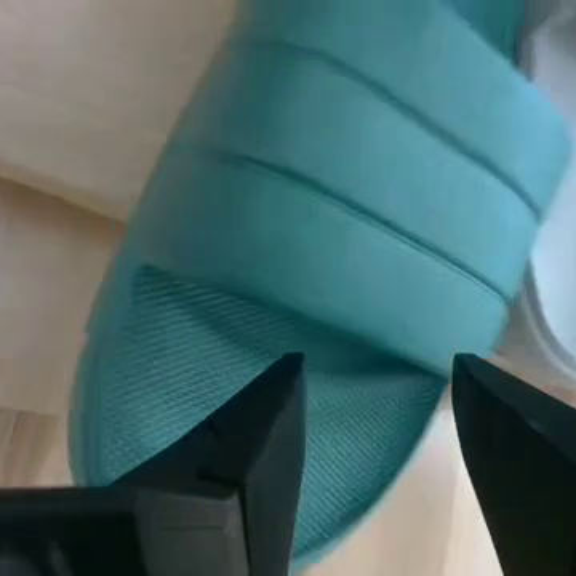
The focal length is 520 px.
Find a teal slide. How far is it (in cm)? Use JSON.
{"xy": [362, 165], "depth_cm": 11.1}
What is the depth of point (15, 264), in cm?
16.0
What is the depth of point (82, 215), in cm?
17.2
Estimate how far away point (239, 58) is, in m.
0.11
